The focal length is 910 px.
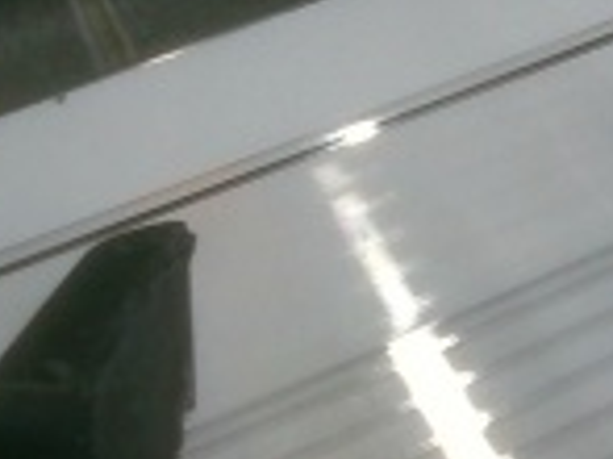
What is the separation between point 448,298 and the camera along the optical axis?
0.21 metres

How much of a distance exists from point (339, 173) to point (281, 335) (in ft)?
0.18

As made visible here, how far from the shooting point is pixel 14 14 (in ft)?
4.47

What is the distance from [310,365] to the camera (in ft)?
0.67

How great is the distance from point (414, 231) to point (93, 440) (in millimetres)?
127

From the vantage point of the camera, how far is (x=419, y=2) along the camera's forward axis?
0.28 m

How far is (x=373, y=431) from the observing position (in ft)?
0.64

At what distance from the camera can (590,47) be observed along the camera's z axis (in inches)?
6.29

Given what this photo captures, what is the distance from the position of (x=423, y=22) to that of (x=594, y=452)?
14.4 cm

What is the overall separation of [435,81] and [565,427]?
11.3cm

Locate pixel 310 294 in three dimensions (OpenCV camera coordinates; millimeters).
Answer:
(1, 14, 197)

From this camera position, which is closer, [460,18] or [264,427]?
[264,427]

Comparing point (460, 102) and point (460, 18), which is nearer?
point (460, 102)

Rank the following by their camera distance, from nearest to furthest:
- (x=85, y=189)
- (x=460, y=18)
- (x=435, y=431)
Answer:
(x=435, y=431), (x=85, y=189), (x=460, y=18)

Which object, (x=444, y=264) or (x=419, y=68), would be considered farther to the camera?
(x=419, y=68)

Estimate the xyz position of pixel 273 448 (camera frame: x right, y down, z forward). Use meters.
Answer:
(-0.007, 0.047, 0.194)

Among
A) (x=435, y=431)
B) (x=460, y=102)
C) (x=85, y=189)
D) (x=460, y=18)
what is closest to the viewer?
(x=460, y=102)

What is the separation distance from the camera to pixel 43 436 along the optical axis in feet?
0.23

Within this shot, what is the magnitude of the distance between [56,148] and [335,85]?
0.08 metres

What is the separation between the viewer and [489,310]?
0.682 ft

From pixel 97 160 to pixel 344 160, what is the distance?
11.6 centimetres

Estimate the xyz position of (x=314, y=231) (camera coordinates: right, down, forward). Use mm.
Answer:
(2, 0, 174)

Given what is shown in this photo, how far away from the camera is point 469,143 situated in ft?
0.56
